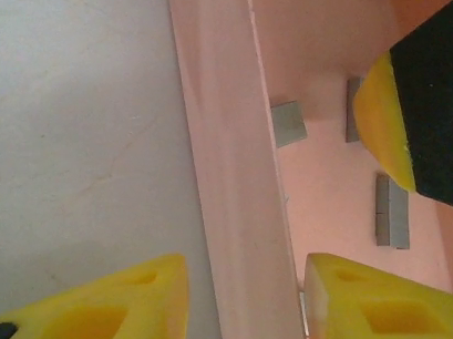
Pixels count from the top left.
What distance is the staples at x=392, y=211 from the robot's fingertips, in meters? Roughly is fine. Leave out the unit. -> 0.09
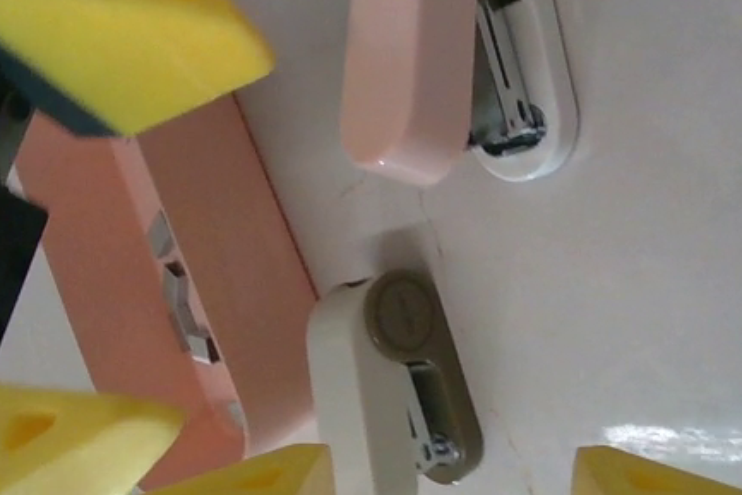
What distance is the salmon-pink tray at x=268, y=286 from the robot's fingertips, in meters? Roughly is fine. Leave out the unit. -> 0.14
